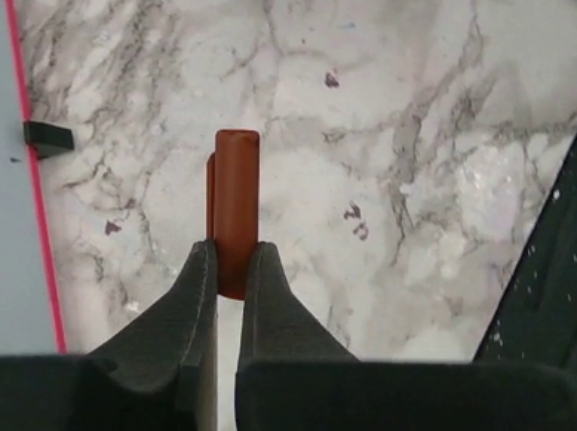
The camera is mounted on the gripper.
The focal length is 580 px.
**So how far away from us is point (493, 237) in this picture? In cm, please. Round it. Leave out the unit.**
33

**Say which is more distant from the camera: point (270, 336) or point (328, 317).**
point (328, 317)

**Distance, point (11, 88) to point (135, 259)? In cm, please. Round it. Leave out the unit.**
12

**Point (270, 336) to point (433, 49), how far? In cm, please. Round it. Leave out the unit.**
30

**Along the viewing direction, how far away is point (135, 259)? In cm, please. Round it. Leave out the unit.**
32

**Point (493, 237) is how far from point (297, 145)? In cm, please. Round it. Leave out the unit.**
12

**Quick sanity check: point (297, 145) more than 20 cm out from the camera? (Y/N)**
Y

